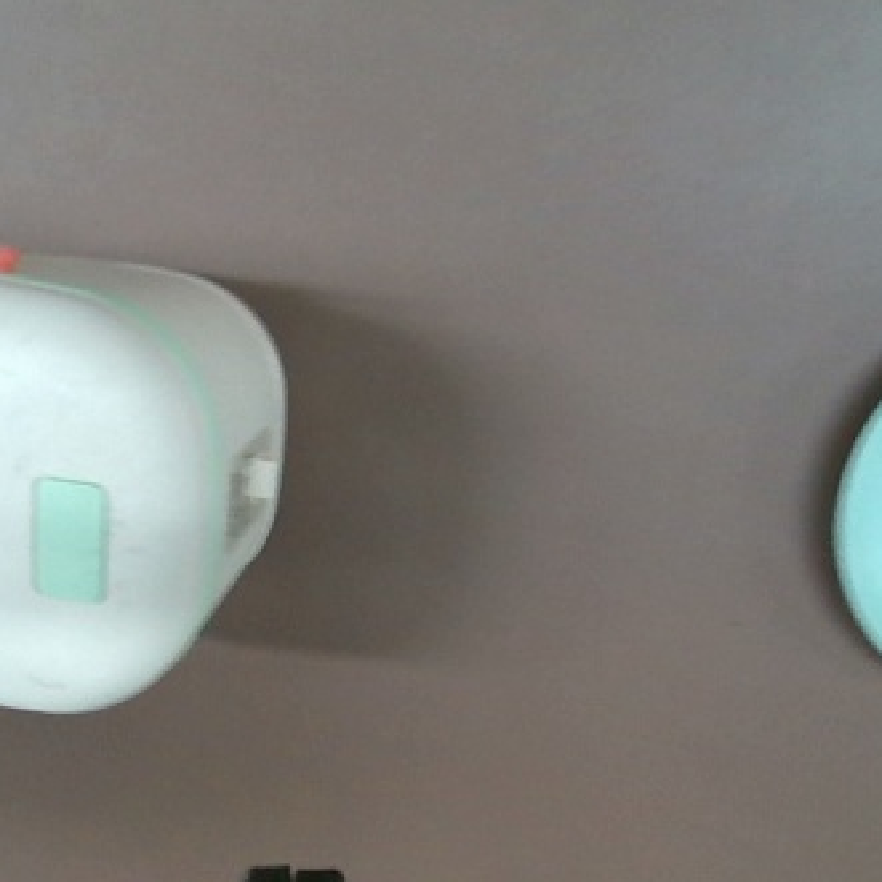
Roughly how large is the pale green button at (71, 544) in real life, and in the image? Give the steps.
Real size ≈ 4.4 cm
Opposite edges: (71, 480), (71, 600)
Size in the image = 600 - 480 = 120 px
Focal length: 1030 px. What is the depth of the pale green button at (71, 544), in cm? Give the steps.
Depth = focal length · real size / size in the image = 1030 · 4.4 / 120 = 37.8 cm
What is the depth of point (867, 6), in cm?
42.2
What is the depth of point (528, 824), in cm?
56.8
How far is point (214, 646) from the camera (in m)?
0.571
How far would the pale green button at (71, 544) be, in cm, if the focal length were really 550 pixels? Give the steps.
Depth = focal length · real size / size in the image = 550 · 4.4 / 120 = 20.2 cm
